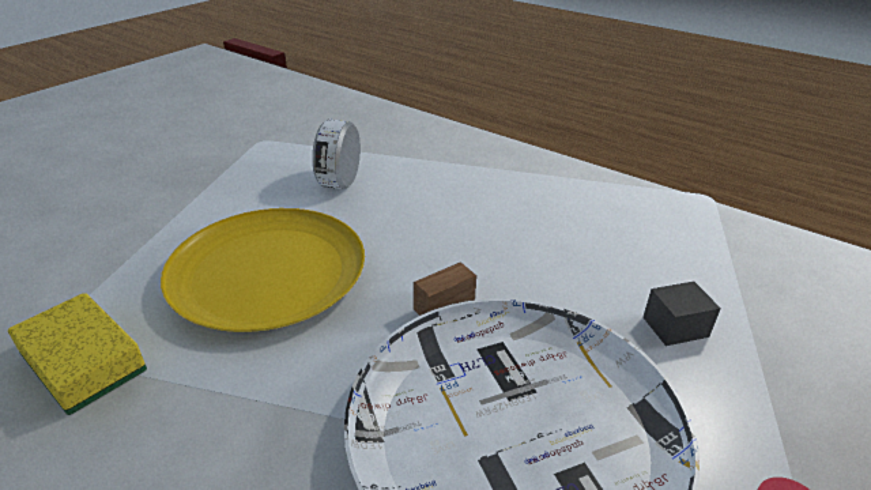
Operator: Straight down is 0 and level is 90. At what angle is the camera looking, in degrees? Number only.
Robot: 54
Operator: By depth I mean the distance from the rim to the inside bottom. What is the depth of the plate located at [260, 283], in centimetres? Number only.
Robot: 1.4
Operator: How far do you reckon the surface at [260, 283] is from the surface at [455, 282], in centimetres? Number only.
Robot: 20.1
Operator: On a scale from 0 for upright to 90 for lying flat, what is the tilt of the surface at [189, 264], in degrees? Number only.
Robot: 70
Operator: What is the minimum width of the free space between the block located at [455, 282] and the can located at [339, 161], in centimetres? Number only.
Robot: 21.9
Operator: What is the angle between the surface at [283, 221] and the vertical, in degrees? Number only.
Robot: 66
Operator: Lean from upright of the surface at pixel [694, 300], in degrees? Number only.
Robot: 90
